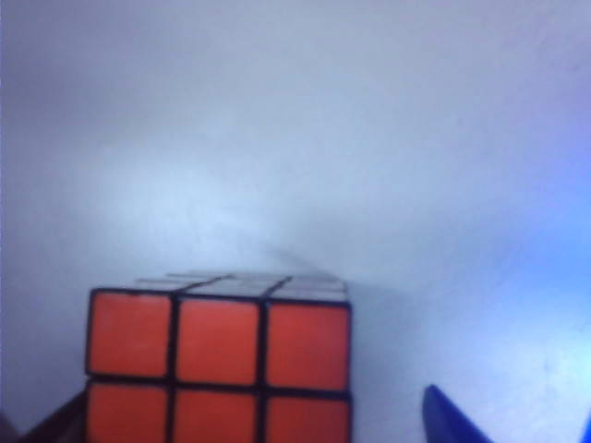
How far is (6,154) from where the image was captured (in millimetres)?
155

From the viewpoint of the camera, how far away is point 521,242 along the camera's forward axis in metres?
0.145

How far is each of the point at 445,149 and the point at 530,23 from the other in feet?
0.178

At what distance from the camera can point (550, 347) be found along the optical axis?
0.143 metres

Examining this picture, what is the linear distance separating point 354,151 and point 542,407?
0.108m

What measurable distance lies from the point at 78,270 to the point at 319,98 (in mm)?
106

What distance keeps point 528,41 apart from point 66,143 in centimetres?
17.0

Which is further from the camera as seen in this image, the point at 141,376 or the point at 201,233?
the point at 201,233

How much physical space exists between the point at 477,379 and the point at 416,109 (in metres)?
0.096

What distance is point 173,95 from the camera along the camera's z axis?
0.153 metres

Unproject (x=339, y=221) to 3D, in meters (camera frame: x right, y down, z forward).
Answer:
(0.013, 0.000, 0.148)

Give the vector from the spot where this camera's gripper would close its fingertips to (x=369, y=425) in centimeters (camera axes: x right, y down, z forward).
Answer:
(3.2, 3.2, 4.9)

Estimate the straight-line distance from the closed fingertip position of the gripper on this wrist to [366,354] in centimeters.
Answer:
5.9

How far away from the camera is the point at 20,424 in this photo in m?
0.149

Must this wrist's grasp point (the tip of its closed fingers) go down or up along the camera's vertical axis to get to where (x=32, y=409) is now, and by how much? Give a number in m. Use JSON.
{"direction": "down", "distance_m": 0.029}

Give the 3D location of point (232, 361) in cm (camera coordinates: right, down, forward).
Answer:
(-1.5, 2.9, 8.7)

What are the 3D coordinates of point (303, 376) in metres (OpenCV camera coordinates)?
(0.000, 0.032, 0.087)

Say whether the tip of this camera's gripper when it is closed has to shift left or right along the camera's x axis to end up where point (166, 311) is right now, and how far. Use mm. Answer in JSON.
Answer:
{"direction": "left", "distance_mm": 19}

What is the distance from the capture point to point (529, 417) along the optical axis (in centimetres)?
14.2

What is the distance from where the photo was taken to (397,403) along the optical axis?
0.472 ft

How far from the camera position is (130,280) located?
150 mm

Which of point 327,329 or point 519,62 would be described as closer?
point 327,329

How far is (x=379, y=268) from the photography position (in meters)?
0.146

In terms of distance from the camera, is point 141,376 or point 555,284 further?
point 555,284

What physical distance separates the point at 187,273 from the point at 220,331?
66mm
